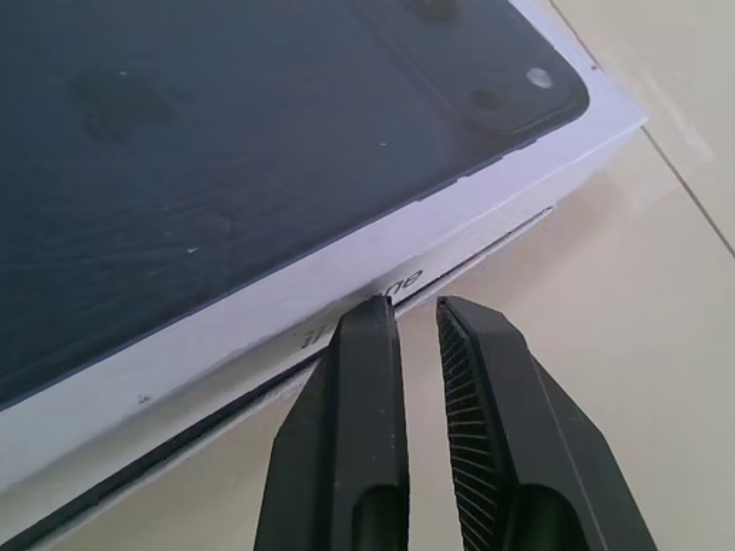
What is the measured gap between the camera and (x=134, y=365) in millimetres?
75

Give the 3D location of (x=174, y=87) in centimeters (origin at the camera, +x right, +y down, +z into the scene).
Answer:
(-3.3, -3.2, 9.6)

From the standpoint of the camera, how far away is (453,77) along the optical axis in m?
0.122

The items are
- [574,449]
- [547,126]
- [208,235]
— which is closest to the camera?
[574,449]

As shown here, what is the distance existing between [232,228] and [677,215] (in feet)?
0.595

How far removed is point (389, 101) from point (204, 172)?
0.041 meters

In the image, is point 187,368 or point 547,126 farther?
point 547,126

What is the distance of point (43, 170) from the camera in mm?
84

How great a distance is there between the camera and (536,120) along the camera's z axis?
12.4 centimetres

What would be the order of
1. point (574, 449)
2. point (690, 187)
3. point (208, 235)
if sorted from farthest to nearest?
point (690, 187)
point (208, 235)
point (574, 449)

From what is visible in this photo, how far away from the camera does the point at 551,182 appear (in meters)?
0.123

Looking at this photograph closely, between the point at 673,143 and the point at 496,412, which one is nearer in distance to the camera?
the point at 496,412

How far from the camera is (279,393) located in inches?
4.33

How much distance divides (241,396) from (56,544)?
0.119 feet

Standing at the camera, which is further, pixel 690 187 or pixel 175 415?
pixel 690 187

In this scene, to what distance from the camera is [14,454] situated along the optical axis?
68mm

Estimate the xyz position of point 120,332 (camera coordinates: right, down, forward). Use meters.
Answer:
(-0.034, 0.008, 0.077)

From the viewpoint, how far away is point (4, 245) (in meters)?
0.078

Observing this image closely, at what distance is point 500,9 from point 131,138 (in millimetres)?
99

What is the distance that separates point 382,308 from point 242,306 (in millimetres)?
22

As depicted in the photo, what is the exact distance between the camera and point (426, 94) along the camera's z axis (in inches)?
4.58

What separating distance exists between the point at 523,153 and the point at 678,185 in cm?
13.0

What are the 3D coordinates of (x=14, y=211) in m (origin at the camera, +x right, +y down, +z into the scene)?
(-0.051, -0.009, 0.080)
